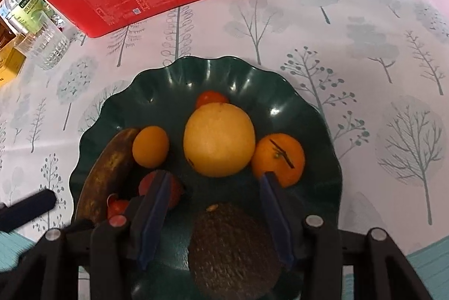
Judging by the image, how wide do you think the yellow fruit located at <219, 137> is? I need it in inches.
1.9
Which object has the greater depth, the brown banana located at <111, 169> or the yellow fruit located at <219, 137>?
brown banana
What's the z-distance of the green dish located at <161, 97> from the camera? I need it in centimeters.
21.8
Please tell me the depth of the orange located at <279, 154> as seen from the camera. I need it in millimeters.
147
